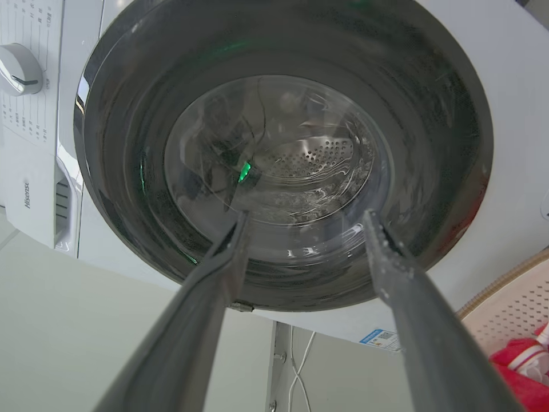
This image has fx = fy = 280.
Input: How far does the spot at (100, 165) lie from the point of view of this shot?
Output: 14.1 inches
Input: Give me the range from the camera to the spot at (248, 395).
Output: 47.8 inches
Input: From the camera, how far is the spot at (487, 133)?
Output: 10.7 inches
